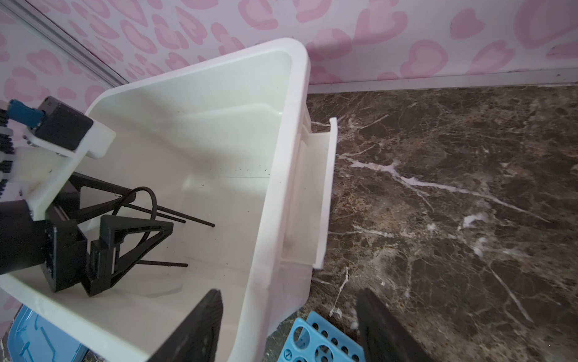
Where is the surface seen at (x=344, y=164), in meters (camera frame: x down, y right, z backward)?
(-0.022, 0.080, -0.302)

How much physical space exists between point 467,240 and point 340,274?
5.44 inches

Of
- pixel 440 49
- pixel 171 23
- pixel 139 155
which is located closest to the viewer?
pixel 440 49

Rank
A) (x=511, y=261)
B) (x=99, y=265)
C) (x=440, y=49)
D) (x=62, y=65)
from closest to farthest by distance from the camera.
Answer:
(x=99, y=265), (x=511, y=261), (x=440, y=49), (x=62, y=65)

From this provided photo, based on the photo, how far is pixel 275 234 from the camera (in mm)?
122

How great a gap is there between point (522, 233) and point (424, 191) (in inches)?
3.49

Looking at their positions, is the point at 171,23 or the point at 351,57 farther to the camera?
the point at 171,23

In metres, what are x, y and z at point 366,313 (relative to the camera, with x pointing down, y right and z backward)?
(0.046, 0.029, -0.077)

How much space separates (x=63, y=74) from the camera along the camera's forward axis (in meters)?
0.53

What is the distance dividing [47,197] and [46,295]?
8.1 cm

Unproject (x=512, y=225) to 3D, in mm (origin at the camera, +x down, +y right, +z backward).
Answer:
(42, 225, -210)

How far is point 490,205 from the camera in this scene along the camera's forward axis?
0.22 m

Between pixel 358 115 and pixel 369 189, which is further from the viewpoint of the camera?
pixel 358 115

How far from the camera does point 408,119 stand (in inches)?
11.47

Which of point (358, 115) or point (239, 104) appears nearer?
point (239, 104)

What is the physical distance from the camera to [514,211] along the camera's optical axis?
21.4cm

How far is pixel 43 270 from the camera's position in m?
0.19

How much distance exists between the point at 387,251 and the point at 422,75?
26.0 centimetres

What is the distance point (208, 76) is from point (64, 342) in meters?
0.53

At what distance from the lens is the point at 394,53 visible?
307 mm

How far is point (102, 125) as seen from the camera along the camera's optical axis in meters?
0.19

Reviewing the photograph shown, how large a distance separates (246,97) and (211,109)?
0.181 feet

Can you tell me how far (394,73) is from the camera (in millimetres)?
334
